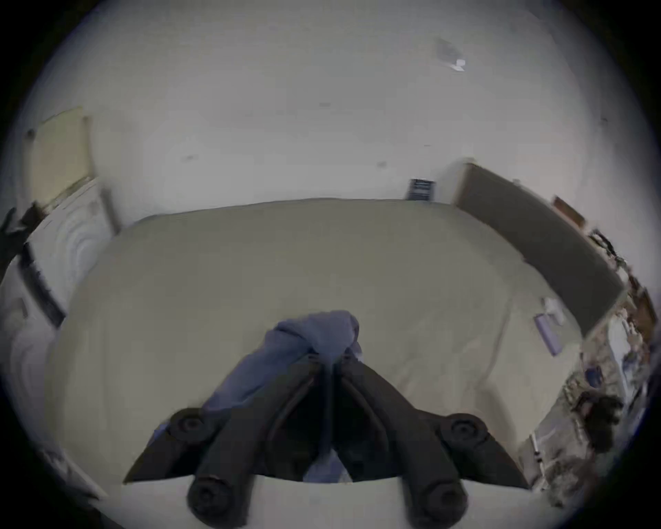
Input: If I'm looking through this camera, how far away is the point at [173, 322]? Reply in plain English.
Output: The distance from the camera to the point at [173, 322] comes out to 345 millimetres.
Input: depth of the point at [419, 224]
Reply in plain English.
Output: The range from the camera to the point at [419, 224] is 834 millimetres.
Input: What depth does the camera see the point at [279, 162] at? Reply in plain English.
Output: The point at [279, 162] sits 827 millimetres from the camera.
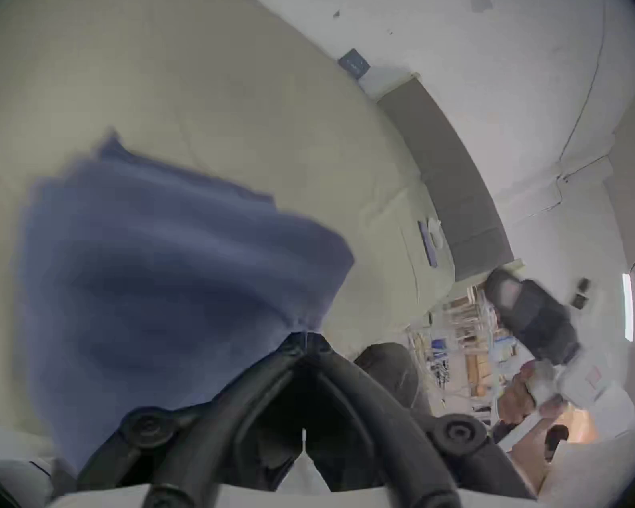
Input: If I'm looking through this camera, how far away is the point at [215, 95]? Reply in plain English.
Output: The distance from the camera to the point at [215, 95] comes out to 203 millimetres.
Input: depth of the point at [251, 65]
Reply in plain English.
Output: The range from the camera to the point at [251, 65] is 278 millimetres.
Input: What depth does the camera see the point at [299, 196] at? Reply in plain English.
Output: The point at [299, 196] sits 270 millimetres from the camera.
